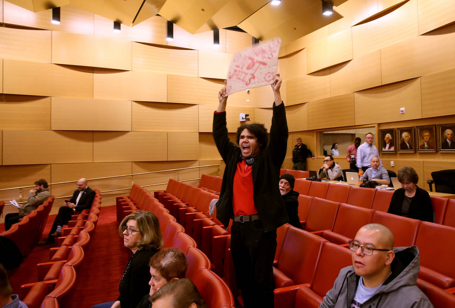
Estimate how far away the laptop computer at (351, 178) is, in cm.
425.4
